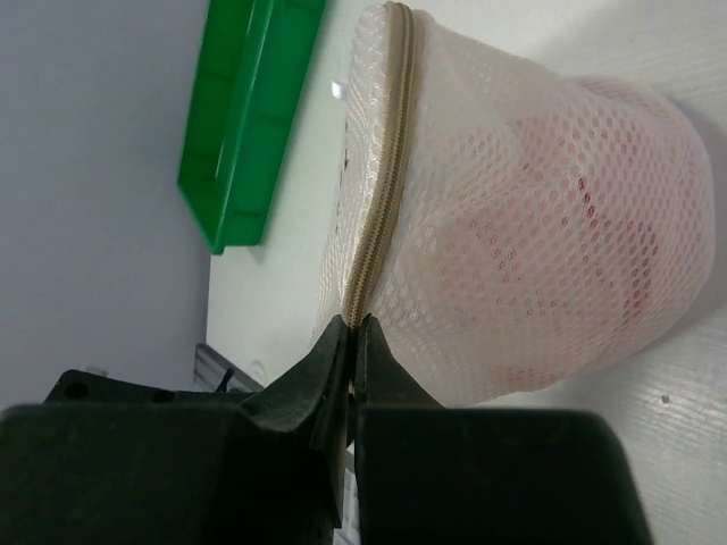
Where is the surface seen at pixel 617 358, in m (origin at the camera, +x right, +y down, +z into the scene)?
(0.114, 0.041, 0.207)

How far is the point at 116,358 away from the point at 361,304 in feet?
2.449

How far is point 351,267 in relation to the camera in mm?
136

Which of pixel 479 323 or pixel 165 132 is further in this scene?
pixel 165 132

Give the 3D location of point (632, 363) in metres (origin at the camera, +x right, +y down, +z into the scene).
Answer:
(0.132, 0.048, 0.227)

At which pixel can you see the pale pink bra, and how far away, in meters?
(557, 243), 0.154 meters

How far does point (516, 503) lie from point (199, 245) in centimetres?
83.5

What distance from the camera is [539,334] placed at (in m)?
0.169

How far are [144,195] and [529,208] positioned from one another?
2.418ft

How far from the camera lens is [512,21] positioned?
292 millimetres

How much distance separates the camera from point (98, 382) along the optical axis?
182 millimetres

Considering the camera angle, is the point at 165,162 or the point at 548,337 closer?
the point at 548,337

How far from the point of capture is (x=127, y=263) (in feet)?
2.404

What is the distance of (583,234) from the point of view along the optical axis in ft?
0.512

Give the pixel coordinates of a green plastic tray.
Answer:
[244,114]

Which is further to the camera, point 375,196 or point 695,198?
point 695,198

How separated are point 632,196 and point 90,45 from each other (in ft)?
2.621

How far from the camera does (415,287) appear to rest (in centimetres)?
14.2

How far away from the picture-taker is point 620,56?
9.27 inches
